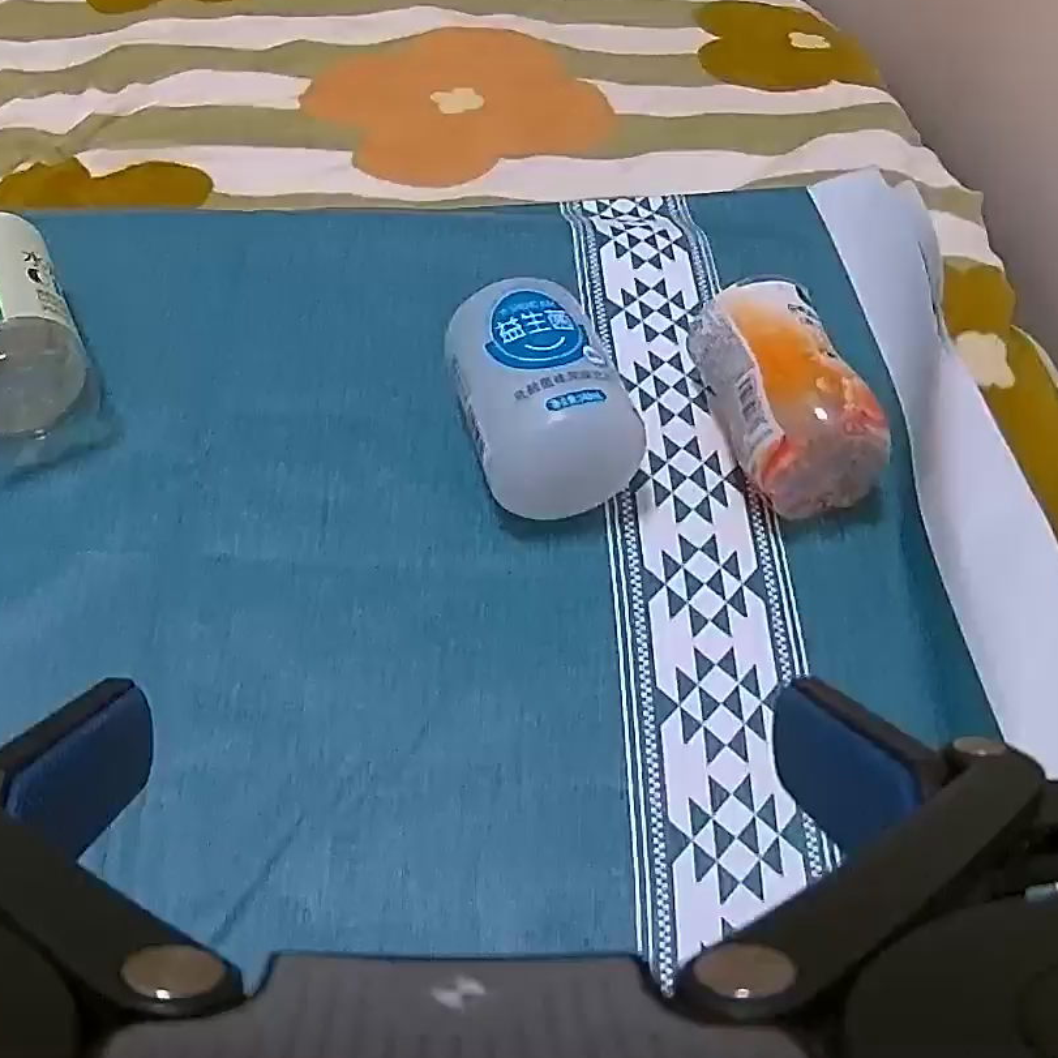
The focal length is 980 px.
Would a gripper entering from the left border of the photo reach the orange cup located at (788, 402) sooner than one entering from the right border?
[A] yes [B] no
[B] no
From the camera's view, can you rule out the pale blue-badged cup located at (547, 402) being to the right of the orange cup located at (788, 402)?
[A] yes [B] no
[A] yes
